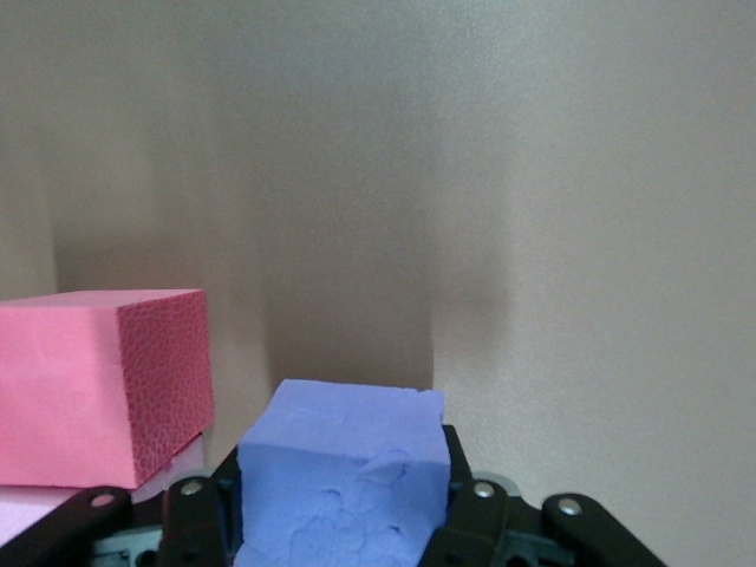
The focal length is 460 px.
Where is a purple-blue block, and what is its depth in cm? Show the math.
Position in the image: (345, 461)
Endpoints: (243, 472), (448, 478)
Span in pixels = sqrt((448 - 243)**2 + (478 - 472)**2) = 205 px
Physical span ~ 5.5 cm
Depth = focal length * physical span / span in pixels = 460 * 5.5 / 205 = 12.3 cm
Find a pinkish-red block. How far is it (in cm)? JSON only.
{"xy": [106, 386], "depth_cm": 14.4}
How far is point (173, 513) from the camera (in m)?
0.102
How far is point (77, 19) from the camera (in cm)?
19.3
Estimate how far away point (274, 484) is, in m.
0.121
